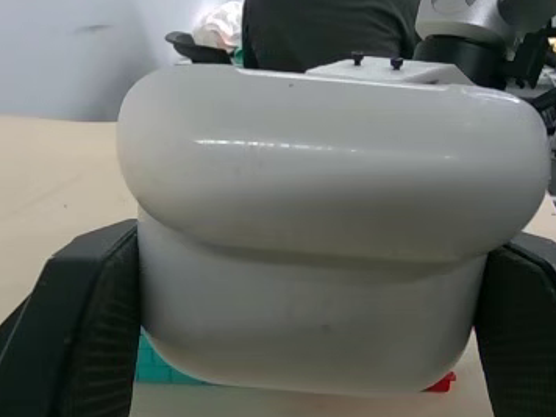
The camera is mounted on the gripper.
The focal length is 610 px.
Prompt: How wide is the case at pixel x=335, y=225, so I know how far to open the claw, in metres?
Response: Around 0.053 m across.

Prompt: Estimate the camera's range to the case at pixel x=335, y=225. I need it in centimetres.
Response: Roughly 7.5 cm from the viewpoint.

